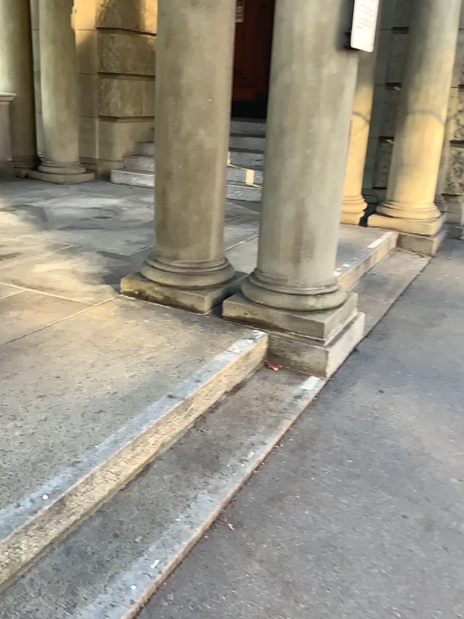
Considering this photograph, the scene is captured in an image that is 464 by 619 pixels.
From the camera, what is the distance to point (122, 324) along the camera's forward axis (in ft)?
10.5

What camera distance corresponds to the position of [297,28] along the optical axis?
2905 millimetres

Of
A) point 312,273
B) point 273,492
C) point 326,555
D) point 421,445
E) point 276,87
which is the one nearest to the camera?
point 326,555

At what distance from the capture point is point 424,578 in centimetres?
198

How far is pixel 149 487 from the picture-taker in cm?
221

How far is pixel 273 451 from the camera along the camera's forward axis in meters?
2.54

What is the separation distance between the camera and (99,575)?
1.81 m

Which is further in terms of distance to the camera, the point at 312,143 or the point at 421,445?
the point at 312,143

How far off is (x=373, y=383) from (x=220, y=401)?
0.84 metres

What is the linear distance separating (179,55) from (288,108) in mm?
650

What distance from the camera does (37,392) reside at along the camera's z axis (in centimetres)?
247

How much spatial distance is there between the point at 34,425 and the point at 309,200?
5.61ft

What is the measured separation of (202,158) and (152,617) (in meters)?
2.32

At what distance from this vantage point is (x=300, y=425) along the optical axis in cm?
275

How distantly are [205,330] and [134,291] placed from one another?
1.82ft

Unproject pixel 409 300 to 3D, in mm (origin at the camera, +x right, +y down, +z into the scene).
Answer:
(1221, -63, 4374)

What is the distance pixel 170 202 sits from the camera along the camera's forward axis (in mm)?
3451

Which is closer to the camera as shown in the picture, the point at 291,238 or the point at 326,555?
the point at 326,555

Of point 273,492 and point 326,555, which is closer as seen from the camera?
point 326,555

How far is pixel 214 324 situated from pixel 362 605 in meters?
1.71

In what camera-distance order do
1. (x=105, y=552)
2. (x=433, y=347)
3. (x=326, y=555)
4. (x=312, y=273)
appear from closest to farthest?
(x=105, y=552)
(x=326, y=555)
(x=312, y=273)
(x=433, y=347)

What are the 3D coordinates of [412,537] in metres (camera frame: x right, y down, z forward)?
(0.60, 0.76, 2.15)

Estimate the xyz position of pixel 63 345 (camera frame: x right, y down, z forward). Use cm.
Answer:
(-78, 16, 291)
